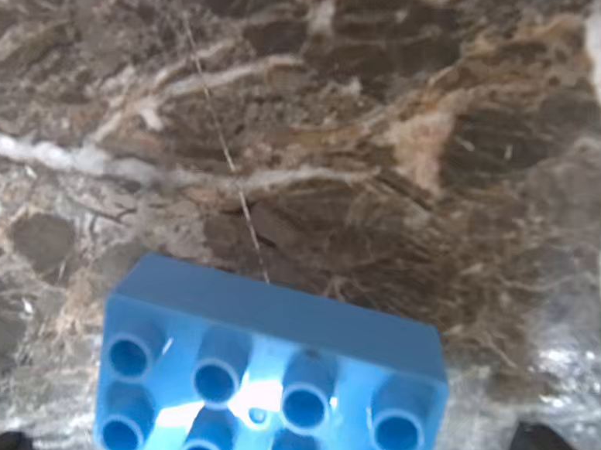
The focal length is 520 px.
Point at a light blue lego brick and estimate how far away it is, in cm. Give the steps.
Location: (273, 390)
Opposite edges: (101, 354), (435, 441)
Span in pixels = √((435 - 101)² + (441 - 354)²) = 345 px
Real span ≈ 6.1 cm
Distance = focal length × real span / span in pixels = 520 × 6.1 / 345 = 9.2 cm
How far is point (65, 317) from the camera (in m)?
0.123
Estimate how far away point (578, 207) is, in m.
0.098
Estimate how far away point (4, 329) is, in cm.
12.7
